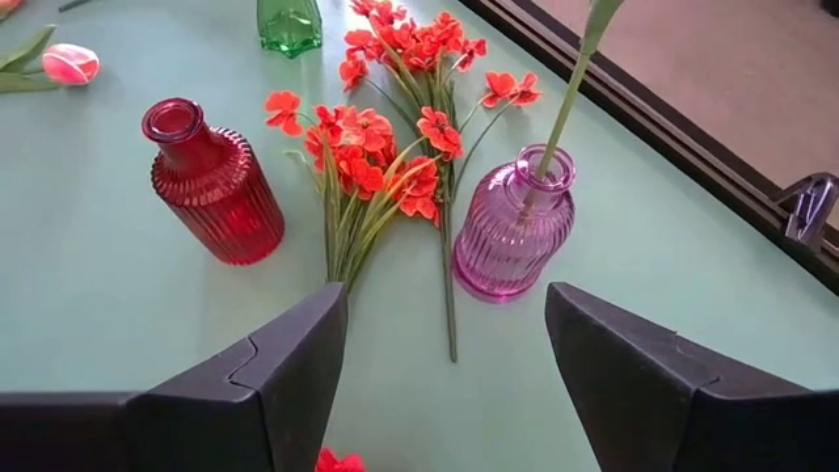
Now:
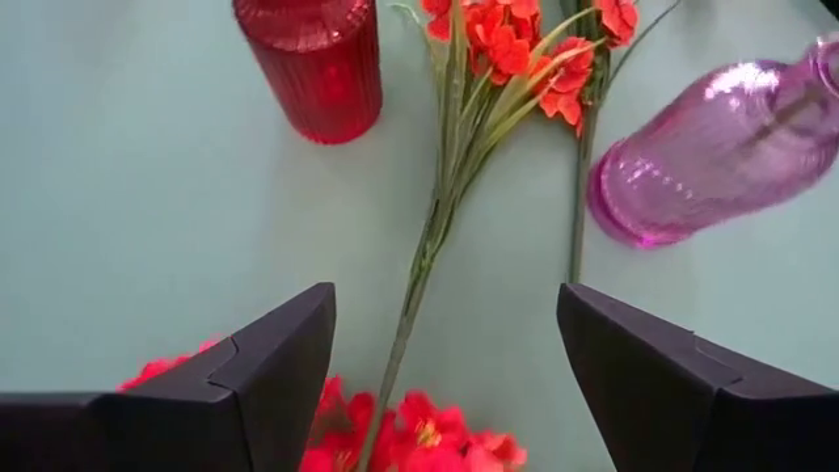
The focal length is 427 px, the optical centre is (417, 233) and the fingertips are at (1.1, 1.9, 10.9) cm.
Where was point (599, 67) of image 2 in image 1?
[443, 174]
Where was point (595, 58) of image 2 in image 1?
[439, 168]
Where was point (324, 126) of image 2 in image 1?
[238, 252]
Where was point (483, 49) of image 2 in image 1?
[349, 176]
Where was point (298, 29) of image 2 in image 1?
[200, 190]
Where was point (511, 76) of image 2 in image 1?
[374, 192]
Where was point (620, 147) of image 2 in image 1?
[463, 229]
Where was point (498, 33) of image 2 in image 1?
[357, 165]
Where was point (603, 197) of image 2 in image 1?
[460, 268]
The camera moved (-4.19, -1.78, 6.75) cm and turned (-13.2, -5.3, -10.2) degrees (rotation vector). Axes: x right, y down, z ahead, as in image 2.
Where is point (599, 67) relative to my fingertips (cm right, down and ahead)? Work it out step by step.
Match in image 1: (443, 174)
Lens distortion: small
Corrected for the turn = (443, 174) rotated by (13.2, 5.3, 10.2) degrees = (506, 77)
Shift in x = 506 − 599 = -93 px
Pixels from centre = 506 − 417 = 89 px
Depth = (focal length × move right − pixels from centre × move ahead) ÷ shift = (427 × (-4.19) − 89 × 6.75) ÷ (-93) = (-1789.13 − 600.75) ÷ (-93) = -2389.88 ÷ (-93) = 25.7 cm
Right of the camera ≈ 11.1 cm
Down from the camera ≈ -10.1 cm
Offset = (right, down, depth) − fingertips = (11.1, -10.1, 25.7) − (1.1, 1.9, 10.9) = (10.0, -12.0, 14.8) cm
Between the fingers? no
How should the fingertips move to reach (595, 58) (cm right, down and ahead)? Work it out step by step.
Match in image 1: (439, 168)
Lens distortion: small
Corrected for the turn = (439, 168) rotated by (13.2, 5.3, 10.2) degrees = (503, 70)
Shift in x = 503 − 595 = -92 px
Pixels from centre = 503 − 417 = 86 px
Depth = (focal length × move right − pixels from centre × move ahead) ÷ shift = (427 × (-4.19) − 86 × 6.75) ÷ (-92) = (-1789.13 − 580.5) ÷ (-92) = -2369.63 ÷ (-92) = 25.8 cm
Right of the camera ≈ 10.9 cm
Down from the camera ≈ -10.7 cm
Offset = (right, down, depth) − fingertips = (10.9, -10.7, 25.8) − (1.1, 1.9, 10.9) = (9.8, -12.6, 14.9) cm
Between the fingers? no
